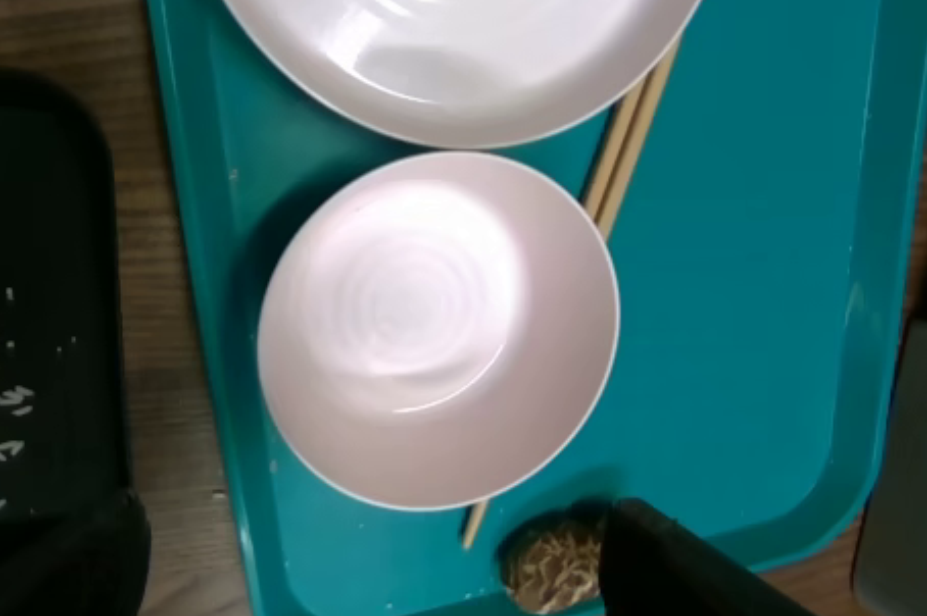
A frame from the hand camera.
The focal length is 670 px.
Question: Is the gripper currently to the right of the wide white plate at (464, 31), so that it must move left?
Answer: No

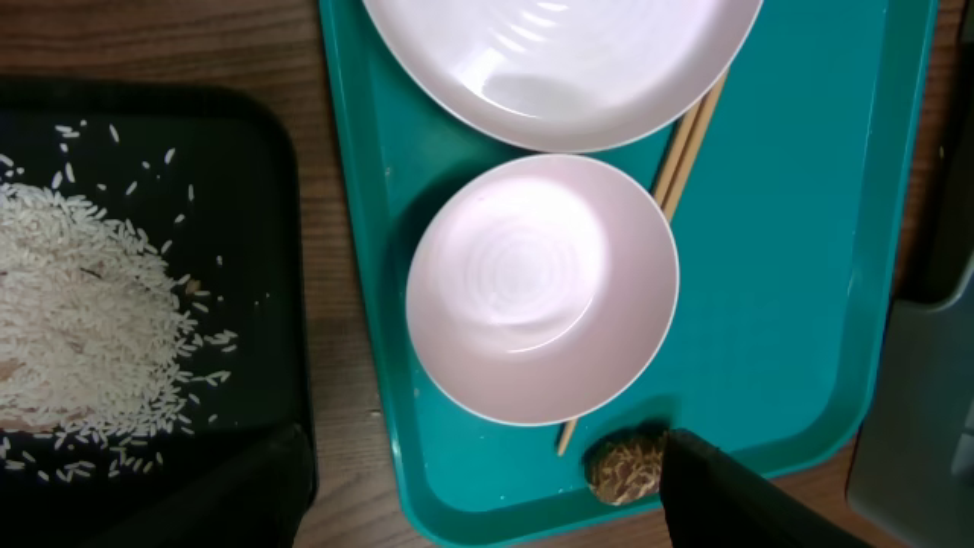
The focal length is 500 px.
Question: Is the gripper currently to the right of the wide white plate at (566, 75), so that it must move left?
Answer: No

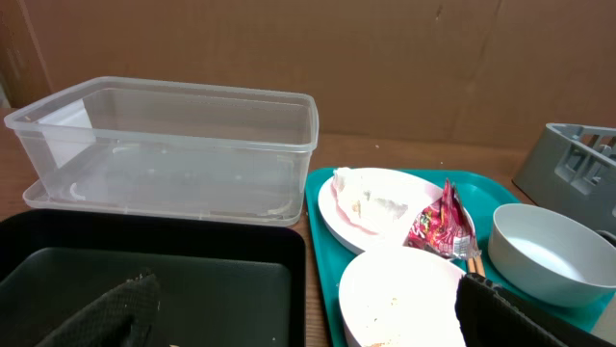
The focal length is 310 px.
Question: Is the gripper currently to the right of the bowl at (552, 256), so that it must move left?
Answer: No

